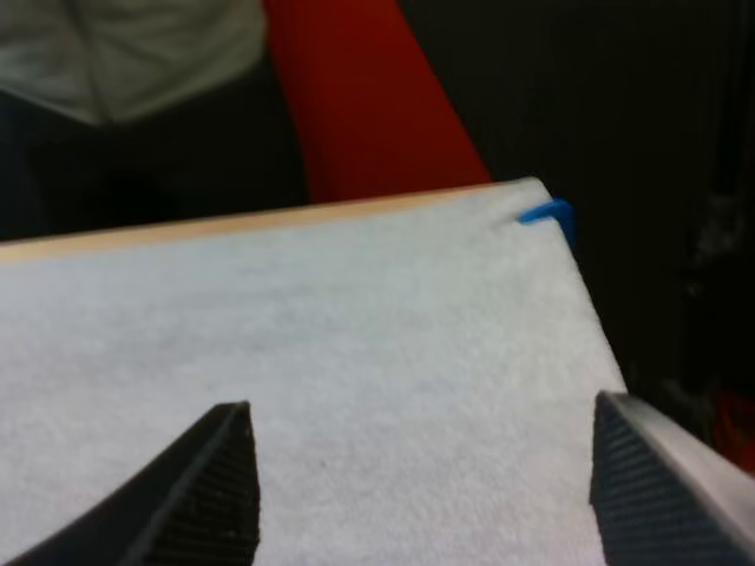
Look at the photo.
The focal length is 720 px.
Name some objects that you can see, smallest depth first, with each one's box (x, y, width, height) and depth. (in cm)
- blue plastic clip: [517, 198, 59, 54], 73.3 cm
- red cloth: [265, 0, 226, 202], 94.7 cm

